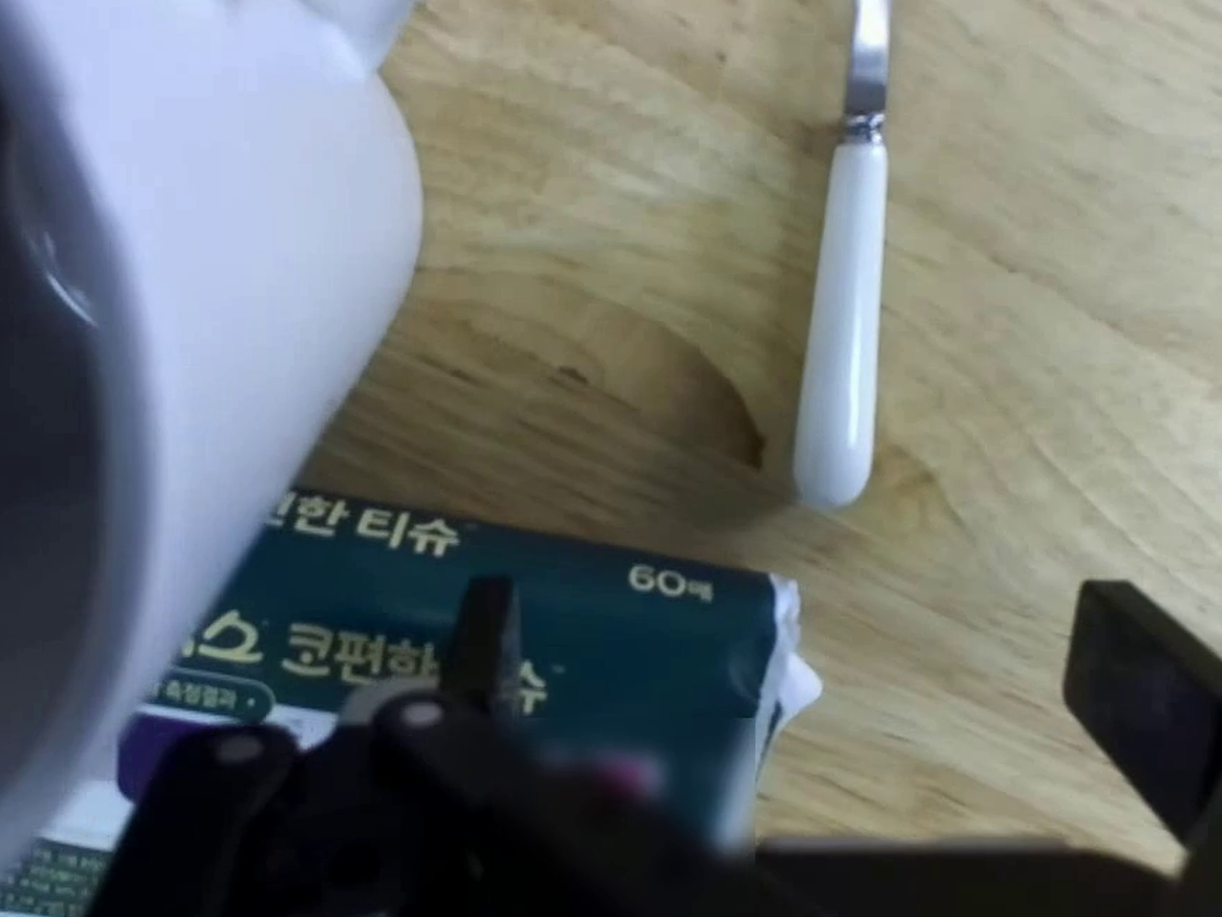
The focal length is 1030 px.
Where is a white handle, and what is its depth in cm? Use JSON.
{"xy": [835, 417], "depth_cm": 17.6}
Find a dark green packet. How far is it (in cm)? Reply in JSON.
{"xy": [662, 683], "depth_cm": 17.1}
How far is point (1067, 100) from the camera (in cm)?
16.5
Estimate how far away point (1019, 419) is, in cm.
18.3
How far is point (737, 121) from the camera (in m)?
0.166
